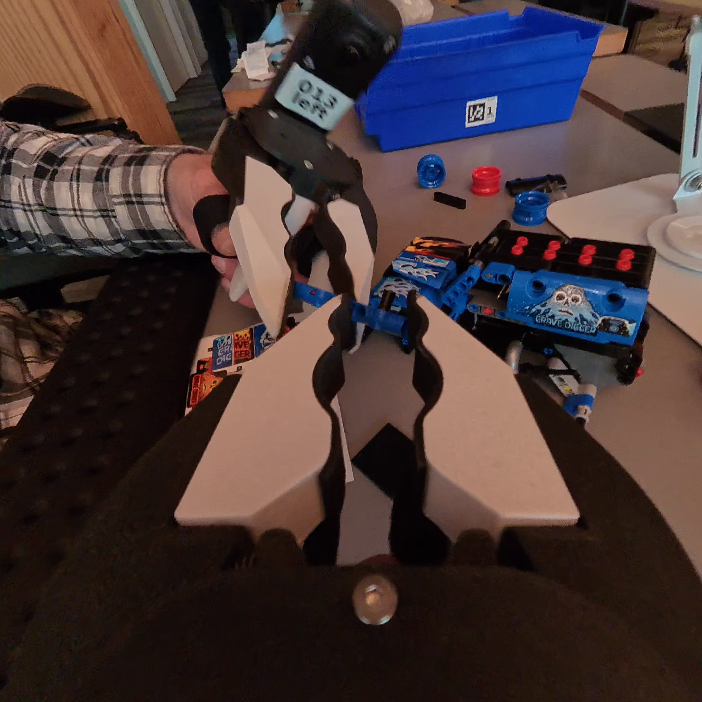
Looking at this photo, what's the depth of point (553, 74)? The camera is 43.9 cm from point (553, 74).
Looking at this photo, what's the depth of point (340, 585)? The camera is 5.2 cm from point (340, 585).
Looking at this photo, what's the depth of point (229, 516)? The camera is 6.6 cm from point (229, 516).
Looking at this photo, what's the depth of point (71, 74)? The camera is 58.6 cm from point (71, 74).
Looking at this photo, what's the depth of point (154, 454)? The camera is 7.7 cm from point (154, 454).
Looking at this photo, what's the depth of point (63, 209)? The camera is 32.3 cm from point (63, 209).
